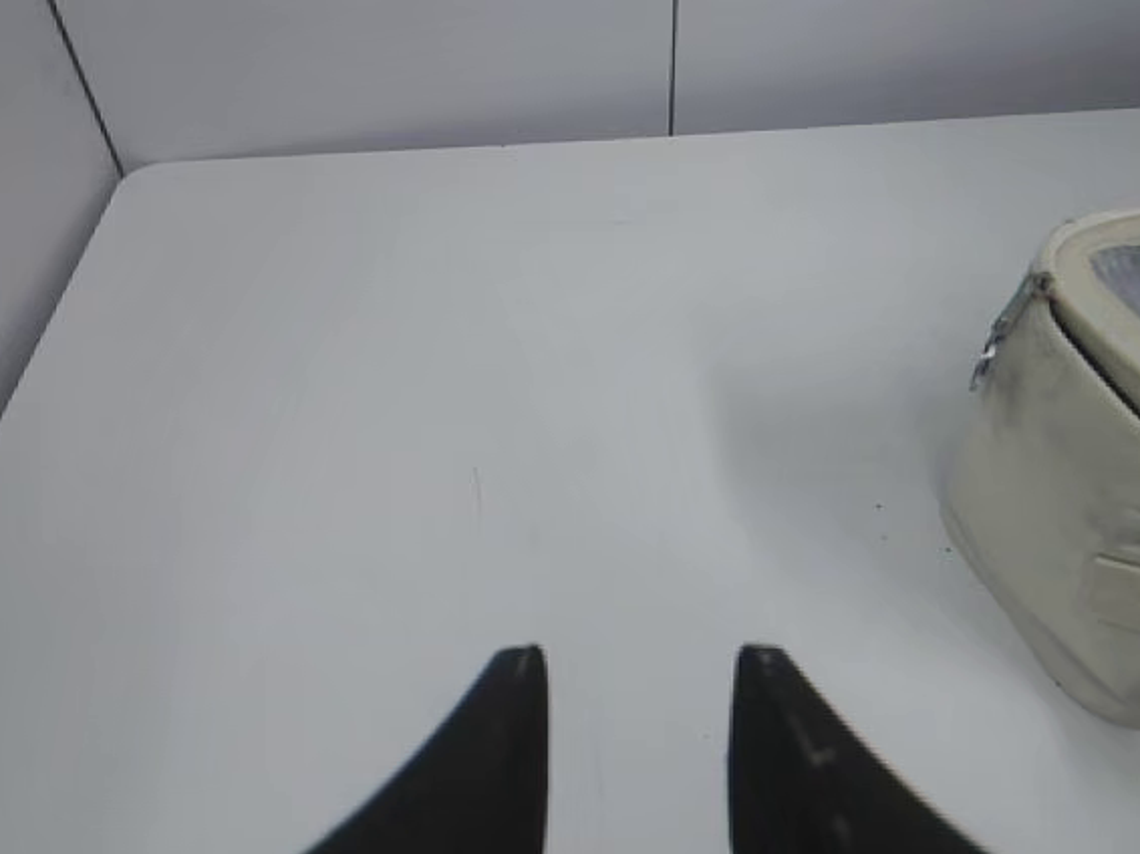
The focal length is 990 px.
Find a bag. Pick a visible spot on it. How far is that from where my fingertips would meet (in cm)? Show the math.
Where the fingertips would meet: at (637, 742), depth ≈ 12.0 cm
Bag: at (1098, 524), depth ≈ 35.3 cm
Forward = object depth − fingertip depth = 35.3 − 12.0 = 23.3 cm
Right of the fingertips ≈ 16.8 cm
Down from the fingertips ≈ -0.9 cm
Total distance = √(forward² + right² + down²) = √(23.3² + 16.8² + (-0.9)²) = 28.7 cm
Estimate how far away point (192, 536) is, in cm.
46.1
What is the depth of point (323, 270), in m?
0.60
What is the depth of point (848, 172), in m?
0.67
